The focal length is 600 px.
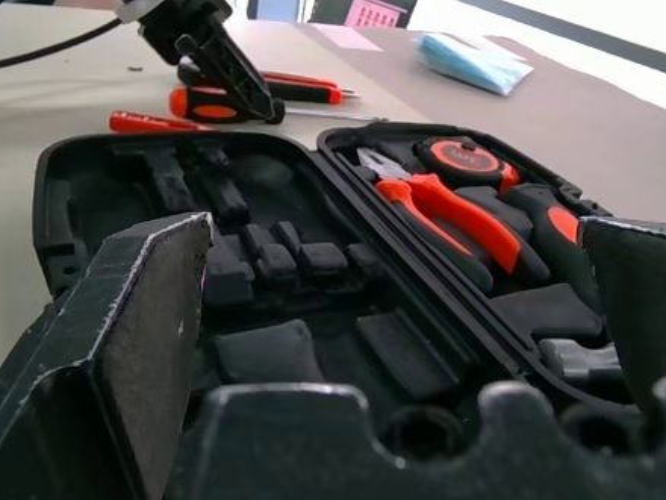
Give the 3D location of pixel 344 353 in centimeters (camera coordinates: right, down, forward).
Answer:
(0.5, 3.8, 22.8)

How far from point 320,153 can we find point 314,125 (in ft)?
0.403

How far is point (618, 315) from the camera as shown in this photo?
0.090 metres

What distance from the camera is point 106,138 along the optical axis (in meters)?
0.312

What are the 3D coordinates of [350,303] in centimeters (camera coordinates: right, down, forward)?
(0.8, 2.2, 25.4)

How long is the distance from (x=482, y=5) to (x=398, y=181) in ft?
2.914

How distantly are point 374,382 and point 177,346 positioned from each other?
5.71 inches

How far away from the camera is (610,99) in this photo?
2.320ft

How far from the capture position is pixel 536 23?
1.020m

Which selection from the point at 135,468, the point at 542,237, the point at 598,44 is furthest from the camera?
the point at 598,44

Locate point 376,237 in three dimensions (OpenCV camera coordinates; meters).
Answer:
(0.020, -0.007, 0.278)

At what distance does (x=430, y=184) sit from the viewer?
1.080 ft

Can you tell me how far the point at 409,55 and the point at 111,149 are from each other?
49.6 centimetres

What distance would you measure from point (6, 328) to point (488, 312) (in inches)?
7.27

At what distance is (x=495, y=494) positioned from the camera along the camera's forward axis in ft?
0.142

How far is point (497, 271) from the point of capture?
28.6cm

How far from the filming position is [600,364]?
22.7 cm

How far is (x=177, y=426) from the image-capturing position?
82mm

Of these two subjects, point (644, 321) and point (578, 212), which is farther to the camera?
point (578, 212)

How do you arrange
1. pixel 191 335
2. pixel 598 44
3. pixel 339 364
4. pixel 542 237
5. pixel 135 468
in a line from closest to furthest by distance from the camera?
pixel 135 468 < pixel 191 335 < pixel 339 364 < pixel 542 237 < pixel 598 44

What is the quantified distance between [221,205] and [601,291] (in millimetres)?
229

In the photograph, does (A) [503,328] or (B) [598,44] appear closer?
(A) [503,328]

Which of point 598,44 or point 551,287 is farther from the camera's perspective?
point 598,44
